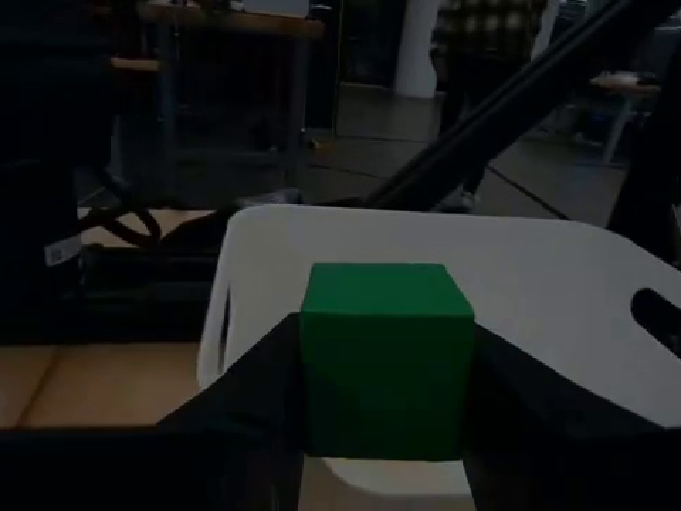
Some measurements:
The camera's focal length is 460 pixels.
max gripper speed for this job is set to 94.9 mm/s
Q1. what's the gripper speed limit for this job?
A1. the gripper speed limit is 94.9 mm/s.

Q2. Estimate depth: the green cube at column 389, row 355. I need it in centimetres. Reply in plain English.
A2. Looks like 8.3 cm.

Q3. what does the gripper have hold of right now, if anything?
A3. a green block

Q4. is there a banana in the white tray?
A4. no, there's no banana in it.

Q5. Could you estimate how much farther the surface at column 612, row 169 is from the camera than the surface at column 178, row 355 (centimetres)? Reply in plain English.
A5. By about 371.6 cm.

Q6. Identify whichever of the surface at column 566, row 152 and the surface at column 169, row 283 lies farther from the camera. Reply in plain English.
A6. The surface at column 566, row 152 is more distant.

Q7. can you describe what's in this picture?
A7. a dim view from a gripper shows a green block in front of a white tray or board with a cutout handle, with tables and a person in a checked shirt in the background.

